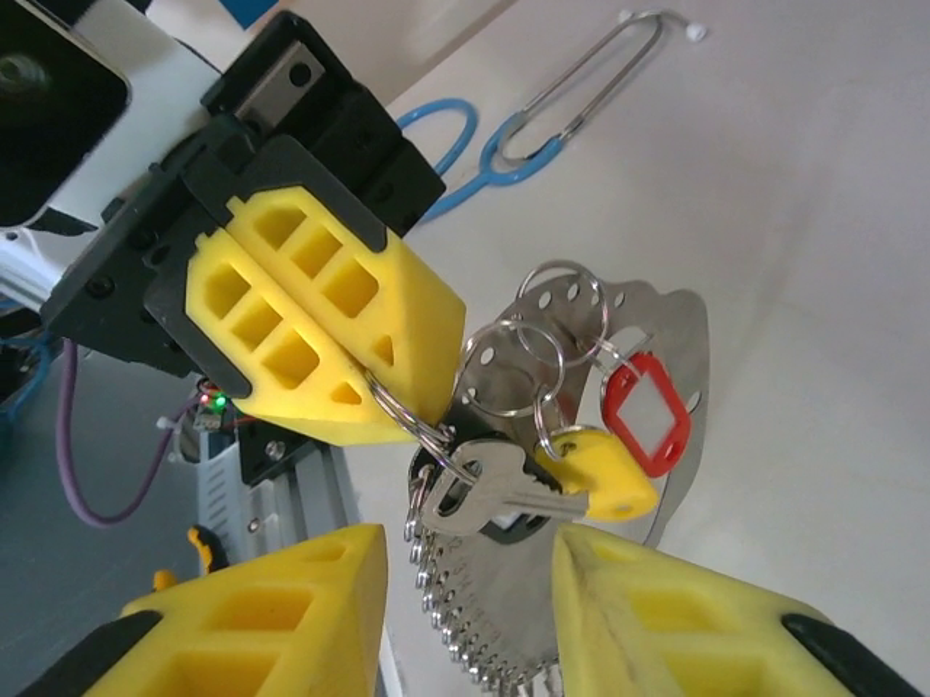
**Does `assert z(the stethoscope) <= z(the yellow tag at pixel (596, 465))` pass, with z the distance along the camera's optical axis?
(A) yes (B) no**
B

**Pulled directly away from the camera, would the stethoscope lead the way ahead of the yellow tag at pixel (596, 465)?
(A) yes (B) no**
A

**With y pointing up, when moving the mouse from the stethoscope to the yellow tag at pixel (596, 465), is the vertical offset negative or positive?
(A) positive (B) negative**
B

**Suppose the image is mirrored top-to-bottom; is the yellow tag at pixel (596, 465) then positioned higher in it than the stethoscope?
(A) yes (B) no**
A

